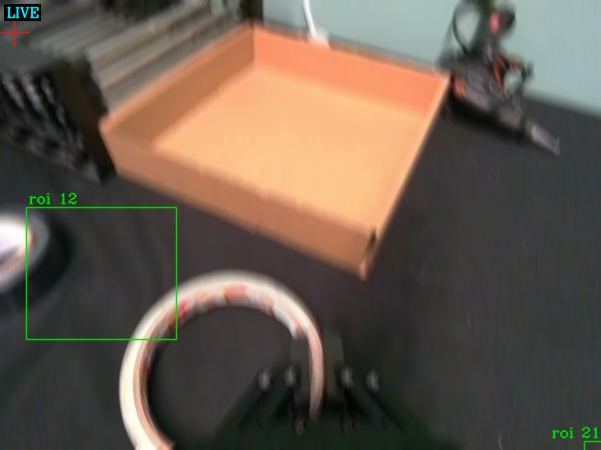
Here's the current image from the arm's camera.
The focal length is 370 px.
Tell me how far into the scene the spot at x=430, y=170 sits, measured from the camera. ~29.0 cm
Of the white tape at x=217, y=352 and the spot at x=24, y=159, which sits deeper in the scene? the spot at x=24, y=159
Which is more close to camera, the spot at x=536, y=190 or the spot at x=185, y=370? the spot at x=185, y=370
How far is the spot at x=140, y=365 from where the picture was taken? ~17.3 cm
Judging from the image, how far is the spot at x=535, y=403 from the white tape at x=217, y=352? ~16.0 cm
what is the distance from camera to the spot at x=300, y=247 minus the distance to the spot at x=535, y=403 ~5.4 cm
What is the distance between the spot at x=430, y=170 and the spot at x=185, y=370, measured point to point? ~22.5 cm
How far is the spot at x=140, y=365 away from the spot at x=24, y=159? ~21.0 cm
